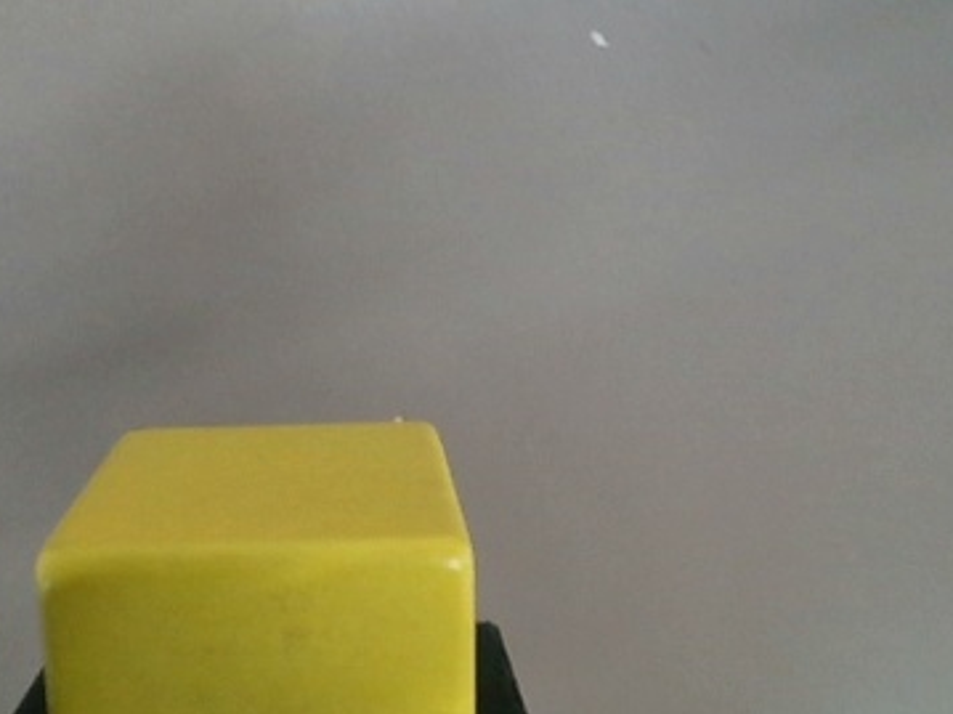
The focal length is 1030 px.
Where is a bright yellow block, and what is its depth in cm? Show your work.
Location: (256, 587)
Edge pixels: (49, 682), (471, 669)
Size in pixels = sqrt((471 - 49)^2 + (682 - 669)^2) = 422 px
Physical size: about 4.9 cm
Distance from the camera = focal length * physical size / size in pixels = 1030 * 4.9 / 422 = 12.0 cm
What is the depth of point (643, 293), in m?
0.412
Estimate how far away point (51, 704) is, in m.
0.119
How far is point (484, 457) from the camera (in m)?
0.434
